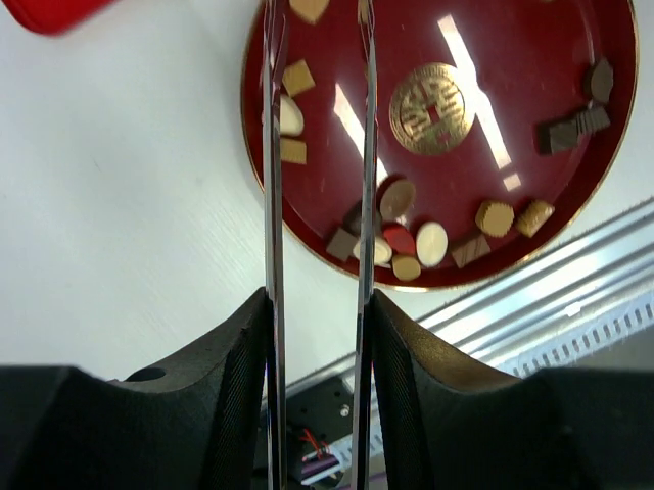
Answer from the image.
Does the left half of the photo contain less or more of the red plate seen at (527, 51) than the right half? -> Less.
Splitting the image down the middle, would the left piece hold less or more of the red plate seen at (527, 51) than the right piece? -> Less.
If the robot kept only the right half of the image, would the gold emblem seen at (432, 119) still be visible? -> Yes.
